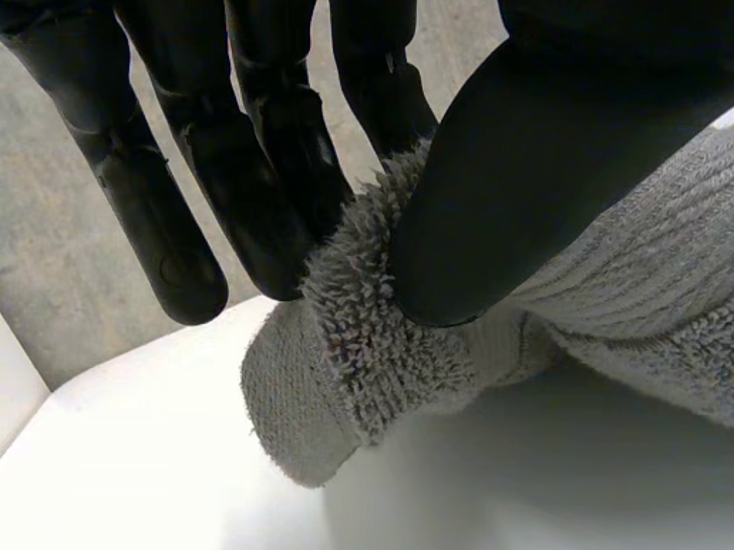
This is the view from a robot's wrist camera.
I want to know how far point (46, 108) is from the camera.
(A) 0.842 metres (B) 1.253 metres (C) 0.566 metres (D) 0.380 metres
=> C
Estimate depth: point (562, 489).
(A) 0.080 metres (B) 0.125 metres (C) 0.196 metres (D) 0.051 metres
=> C
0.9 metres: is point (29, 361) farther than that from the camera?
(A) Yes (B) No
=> B
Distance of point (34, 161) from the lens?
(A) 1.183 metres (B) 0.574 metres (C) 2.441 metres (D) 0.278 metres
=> B
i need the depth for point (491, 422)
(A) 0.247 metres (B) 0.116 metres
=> A
